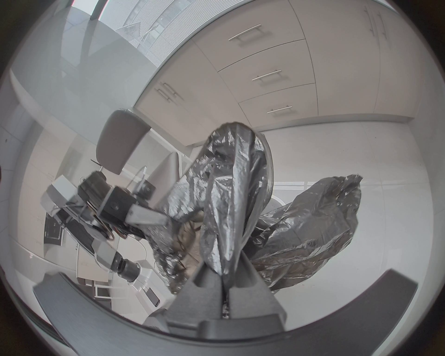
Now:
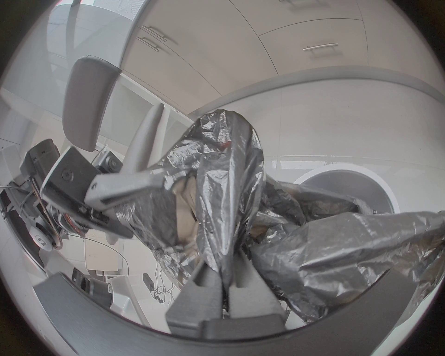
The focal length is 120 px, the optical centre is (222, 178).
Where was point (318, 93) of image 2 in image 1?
[279, 140]
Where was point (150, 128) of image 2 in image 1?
[176, 172]
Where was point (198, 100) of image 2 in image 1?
[195, 138]
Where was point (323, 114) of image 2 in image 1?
[279, 156]
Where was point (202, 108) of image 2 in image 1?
[197, 142]
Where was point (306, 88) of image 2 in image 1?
[271, 135]
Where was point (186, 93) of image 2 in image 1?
[187, 132]
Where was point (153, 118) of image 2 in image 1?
[175, 166]
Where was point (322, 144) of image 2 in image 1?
[274, 177]
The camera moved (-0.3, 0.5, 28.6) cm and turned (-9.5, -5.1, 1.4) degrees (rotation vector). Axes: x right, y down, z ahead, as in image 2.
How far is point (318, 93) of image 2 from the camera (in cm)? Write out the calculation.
Same point in image 1: (279, 140)
Lens distortion: too large to triangulate
Depth by eye ≈ 40.2 cm
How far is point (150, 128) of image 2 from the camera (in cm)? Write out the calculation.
Same point in image 1: (176, 172)
Lens distortion: too large to triangulate
Depth by eye ≈ 22.3 cm
